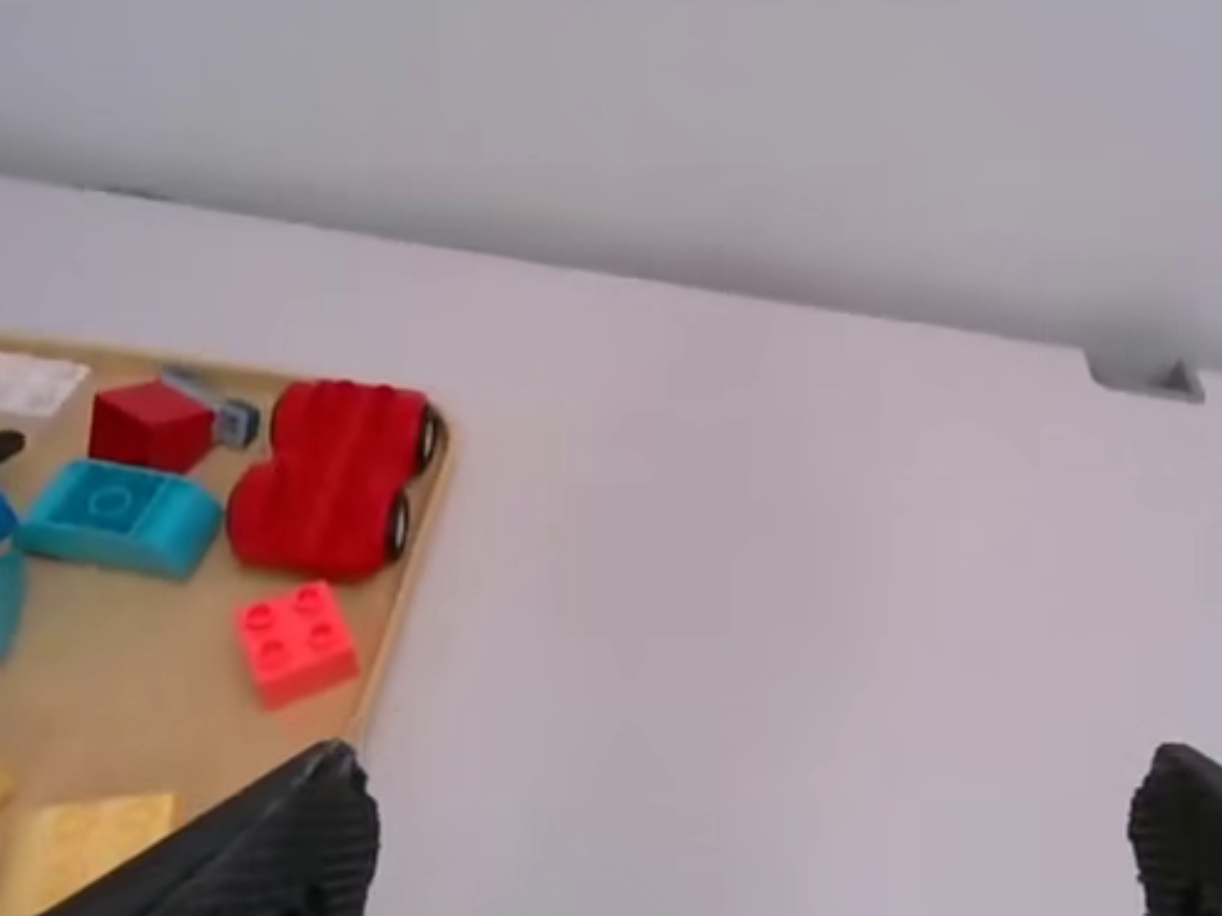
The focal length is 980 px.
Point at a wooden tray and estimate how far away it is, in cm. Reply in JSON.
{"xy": [153, 700], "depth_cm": 32.9}
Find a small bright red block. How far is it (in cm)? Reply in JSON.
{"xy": [302, 638], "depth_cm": 33.3}
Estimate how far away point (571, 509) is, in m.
0.42
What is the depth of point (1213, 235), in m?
0.53
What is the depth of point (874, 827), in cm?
33.9
